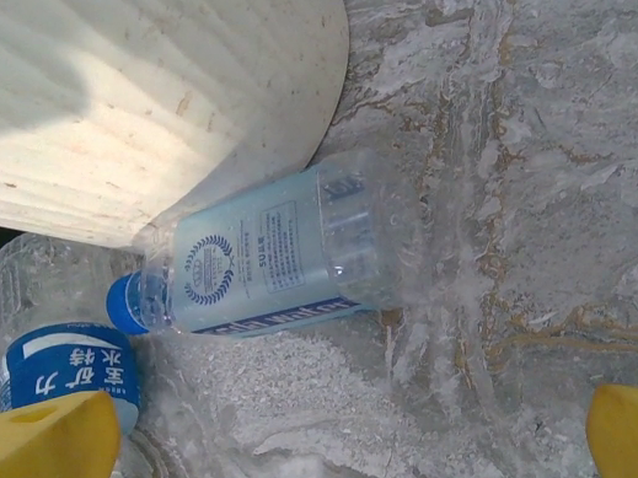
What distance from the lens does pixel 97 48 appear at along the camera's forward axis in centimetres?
16.2

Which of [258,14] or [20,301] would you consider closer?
[258,14]

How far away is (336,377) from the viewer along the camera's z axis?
0.708 ft

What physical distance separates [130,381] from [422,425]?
158 mm

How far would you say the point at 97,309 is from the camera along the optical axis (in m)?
0.31

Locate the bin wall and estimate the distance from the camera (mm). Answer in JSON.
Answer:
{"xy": [138, 71], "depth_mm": 175}

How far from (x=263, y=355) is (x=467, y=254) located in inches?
4.41

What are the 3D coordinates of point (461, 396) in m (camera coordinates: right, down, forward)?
(0.055, 0.061, 0.183)

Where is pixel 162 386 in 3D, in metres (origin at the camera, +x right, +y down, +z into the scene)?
(-0.087, 0.082, 0.274)

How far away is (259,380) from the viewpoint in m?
0.24

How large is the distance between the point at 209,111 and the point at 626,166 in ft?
0.55

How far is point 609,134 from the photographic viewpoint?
178 millimetres

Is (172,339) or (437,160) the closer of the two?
(437,160)

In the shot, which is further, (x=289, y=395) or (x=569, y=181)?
(x=289, y=395)

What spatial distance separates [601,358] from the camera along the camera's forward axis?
0.16 m

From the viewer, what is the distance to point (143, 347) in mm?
292

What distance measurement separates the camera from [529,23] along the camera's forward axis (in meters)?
0.21

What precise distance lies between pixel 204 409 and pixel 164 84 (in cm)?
16.3
